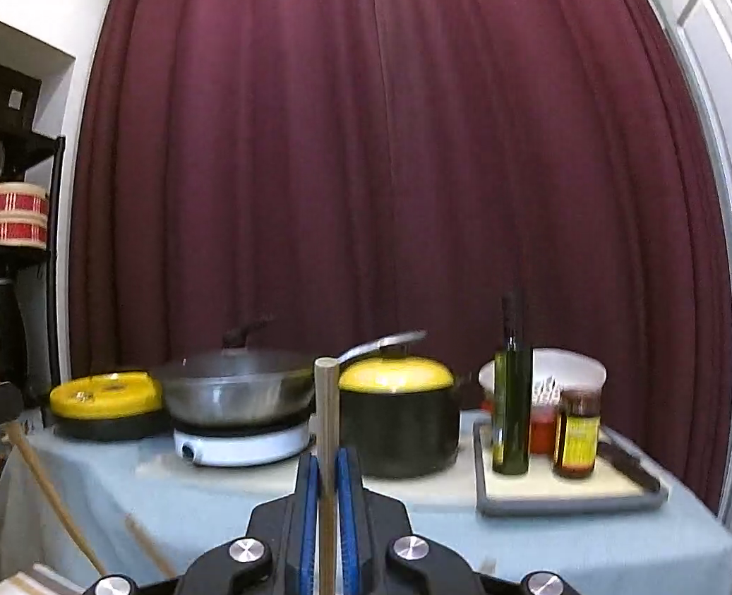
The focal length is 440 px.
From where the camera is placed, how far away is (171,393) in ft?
2.11

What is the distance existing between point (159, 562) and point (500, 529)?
49.7 cm

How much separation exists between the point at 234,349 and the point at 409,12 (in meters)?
0.97

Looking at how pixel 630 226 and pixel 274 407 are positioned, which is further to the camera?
pixel 630 226

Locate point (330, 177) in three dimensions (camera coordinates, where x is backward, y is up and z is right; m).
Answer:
(-1.051, 0.301, -0.085)

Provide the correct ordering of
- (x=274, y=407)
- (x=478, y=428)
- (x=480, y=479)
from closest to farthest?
(x=480, y=479), (x=274, y=407), (x=478, y=428)

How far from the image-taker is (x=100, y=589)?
2.11 inches

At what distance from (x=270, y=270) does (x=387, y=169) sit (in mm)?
392

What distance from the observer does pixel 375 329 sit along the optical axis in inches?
42.36

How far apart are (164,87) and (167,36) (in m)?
0.22

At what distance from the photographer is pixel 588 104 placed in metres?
0.88

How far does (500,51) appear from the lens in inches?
37.49

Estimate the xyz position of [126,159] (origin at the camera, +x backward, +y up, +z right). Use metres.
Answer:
(-1.120, 0.441, -0.707)

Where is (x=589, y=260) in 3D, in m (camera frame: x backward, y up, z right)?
(-0.886, 0.098, 0.504)

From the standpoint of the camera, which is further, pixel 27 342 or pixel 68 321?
pixel 68 321

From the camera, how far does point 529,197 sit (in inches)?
36.93

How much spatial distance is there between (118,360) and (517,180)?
1190mm

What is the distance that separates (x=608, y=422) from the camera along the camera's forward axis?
2.800ft

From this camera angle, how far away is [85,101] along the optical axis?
112.5 cm

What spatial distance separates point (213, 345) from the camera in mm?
1089

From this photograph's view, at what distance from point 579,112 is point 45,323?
1473mm

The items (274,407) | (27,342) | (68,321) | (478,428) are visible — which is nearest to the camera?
(274,407)
